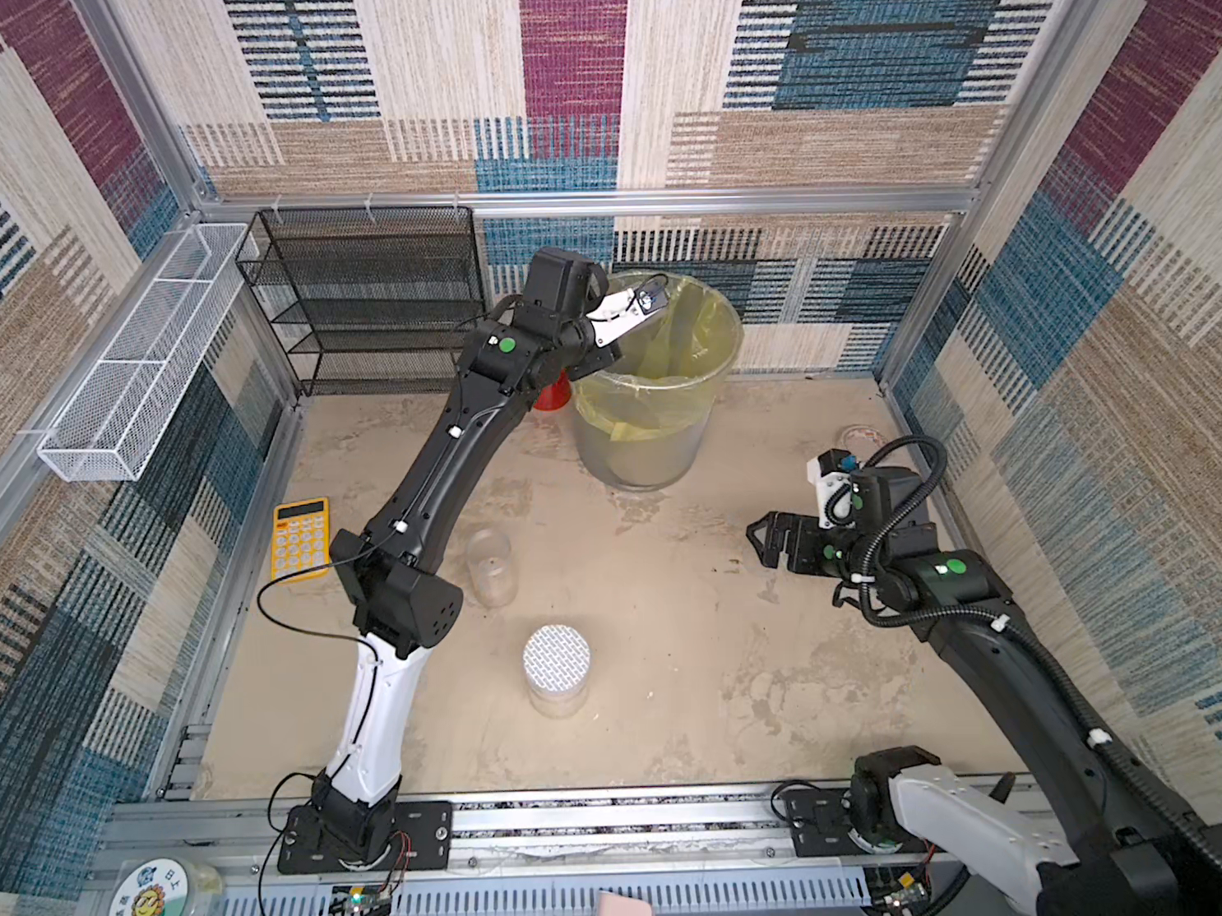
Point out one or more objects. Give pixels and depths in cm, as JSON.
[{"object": "white wire mesh basket", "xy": [206, 266], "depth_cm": 93.4}]
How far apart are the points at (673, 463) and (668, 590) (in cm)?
23.4
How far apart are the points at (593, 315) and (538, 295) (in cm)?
13.0
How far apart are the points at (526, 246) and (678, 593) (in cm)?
61.4
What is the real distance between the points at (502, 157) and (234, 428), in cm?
64.0
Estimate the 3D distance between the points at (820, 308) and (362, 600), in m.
0.965
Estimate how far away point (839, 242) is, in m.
1.046
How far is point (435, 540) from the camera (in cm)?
54.5
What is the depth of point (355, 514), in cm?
104.6
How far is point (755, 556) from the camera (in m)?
0.990
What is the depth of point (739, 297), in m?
1.140
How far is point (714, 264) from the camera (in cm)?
108.4
